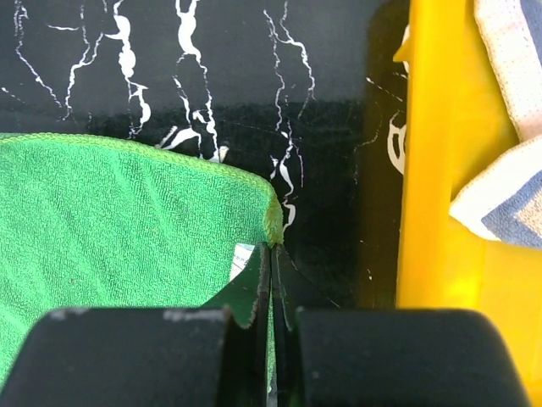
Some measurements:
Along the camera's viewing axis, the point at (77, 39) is 0.17 meters out.
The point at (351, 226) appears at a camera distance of 0.16 meters.
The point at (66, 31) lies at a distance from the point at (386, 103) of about 0.16 meters.
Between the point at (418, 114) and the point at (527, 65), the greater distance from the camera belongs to the point at (527, 65).
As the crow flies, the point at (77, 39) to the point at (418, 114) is 0.17 meters.
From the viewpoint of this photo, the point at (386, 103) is 0.15 meters away.
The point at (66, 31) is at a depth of 0.17 meters.
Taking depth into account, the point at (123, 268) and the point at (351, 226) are 0.12 meters apart.
